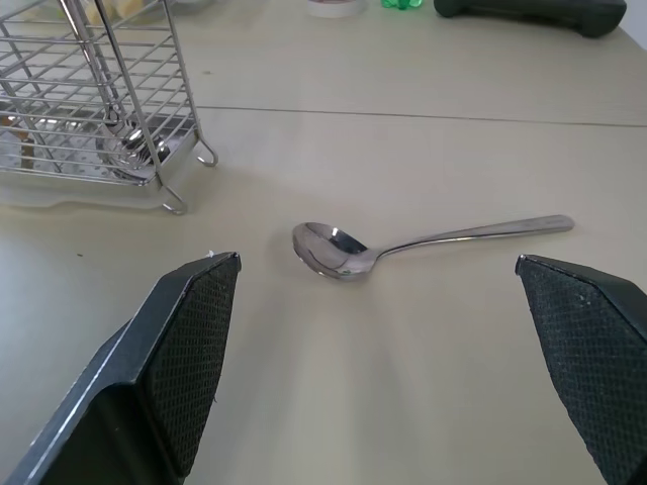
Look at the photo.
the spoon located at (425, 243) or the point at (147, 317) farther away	The spoon located at (425, 243)
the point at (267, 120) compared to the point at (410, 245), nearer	The point at (410, 245)
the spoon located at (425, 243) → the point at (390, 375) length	8.5 cm
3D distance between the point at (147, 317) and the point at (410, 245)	18.5 cm
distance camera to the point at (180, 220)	25.7 cm
